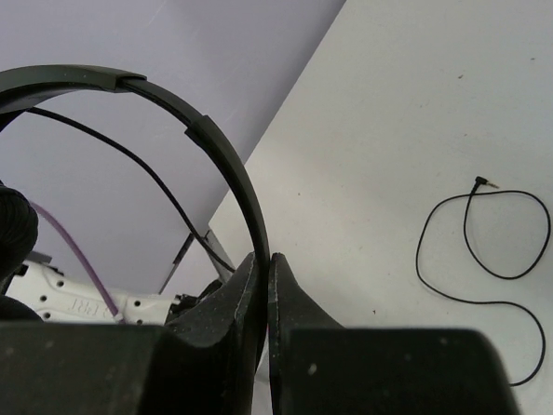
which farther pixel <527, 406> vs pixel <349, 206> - Pixel <349, 206>
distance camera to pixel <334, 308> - 0.539 m
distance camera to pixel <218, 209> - 0.929 m
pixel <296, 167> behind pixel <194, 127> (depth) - 0.634 m
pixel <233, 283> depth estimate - 0.104 m
